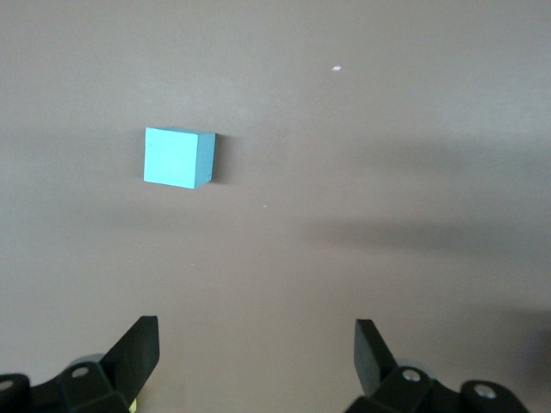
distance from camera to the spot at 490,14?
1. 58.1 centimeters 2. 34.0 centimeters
2
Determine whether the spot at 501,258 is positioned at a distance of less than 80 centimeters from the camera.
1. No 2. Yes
2
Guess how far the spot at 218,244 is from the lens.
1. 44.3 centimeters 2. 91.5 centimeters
1
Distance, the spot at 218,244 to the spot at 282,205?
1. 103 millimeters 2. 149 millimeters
1
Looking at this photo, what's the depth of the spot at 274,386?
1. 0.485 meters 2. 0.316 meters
1
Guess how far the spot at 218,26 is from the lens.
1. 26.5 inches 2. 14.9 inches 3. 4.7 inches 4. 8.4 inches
2
